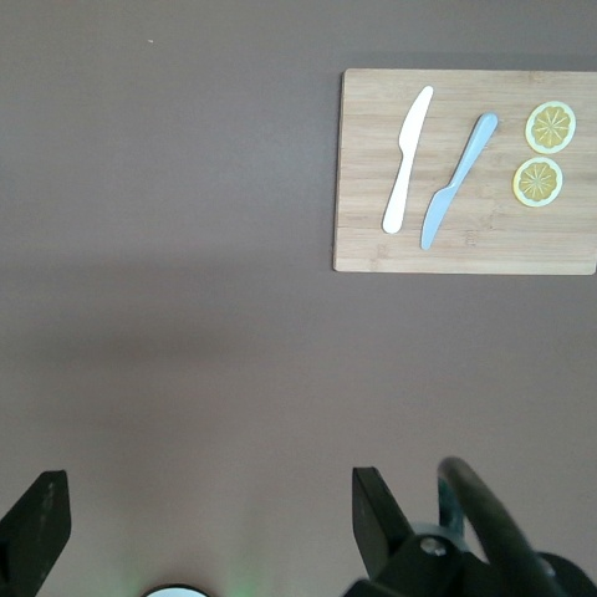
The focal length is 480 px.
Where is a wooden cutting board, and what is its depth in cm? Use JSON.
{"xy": [489, 233], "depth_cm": 59.1}
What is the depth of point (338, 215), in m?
0.589
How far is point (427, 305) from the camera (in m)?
0.618
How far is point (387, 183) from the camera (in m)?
0.578
